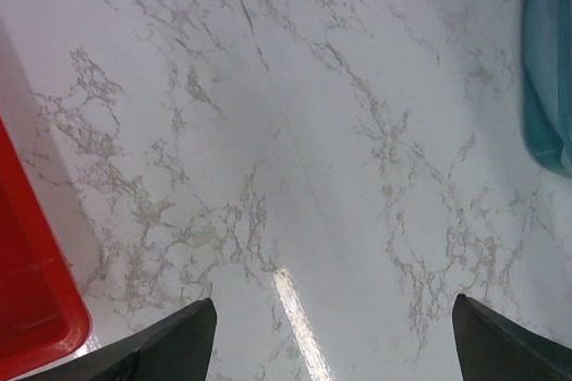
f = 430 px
Find the left/right offset of the red tray seen at <36, 321> relative to the tips of the gripper.
=> left 23.1 centimeters
How deep is the red tray seen at <36, 321> relative to the fingertips, in the gripper's pointing direction?
=> approximately 8.9 centimeters
